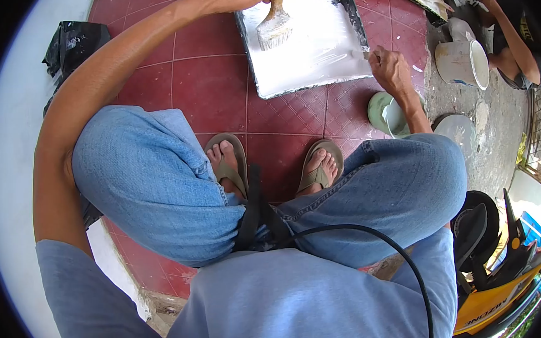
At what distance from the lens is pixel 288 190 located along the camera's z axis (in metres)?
0.541

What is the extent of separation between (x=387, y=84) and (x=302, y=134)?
0.258 meters

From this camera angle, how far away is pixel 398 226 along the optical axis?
0.154 metres

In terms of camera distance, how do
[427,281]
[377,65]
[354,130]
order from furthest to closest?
[354,130] > [377,65] > [427,281]

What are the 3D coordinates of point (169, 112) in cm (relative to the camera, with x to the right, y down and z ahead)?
(-14.0, -7.8, 23.2)

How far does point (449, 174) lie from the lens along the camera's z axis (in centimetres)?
11.1

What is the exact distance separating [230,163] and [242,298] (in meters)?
0.344

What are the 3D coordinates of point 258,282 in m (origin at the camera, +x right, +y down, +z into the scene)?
(-0.014, 0.122, 0.180)

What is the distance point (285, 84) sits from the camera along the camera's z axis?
38.6 centimetres

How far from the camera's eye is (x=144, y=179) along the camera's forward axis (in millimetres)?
137

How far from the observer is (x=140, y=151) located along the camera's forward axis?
0.134 metres

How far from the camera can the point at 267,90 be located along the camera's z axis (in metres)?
0.378

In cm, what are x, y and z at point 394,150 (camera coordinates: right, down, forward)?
(12.4, -1.9, 16.4)

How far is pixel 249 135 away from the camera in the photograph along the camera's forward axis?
1.573 ft

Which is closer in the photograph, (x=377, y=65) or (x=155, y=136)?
(x=155, y=136)

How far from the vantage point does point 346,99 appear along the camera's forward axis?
452 millimetres

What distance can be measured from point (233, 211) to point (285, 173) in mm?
286

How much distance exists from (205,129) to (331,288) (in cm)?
43.8

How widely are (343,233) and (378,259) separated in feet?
0.208

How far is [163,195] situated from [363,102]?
502mm

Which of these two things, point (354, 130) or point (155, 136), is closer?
point (155, 136)

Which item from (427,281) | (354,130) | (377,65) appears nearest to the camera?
(427,281)
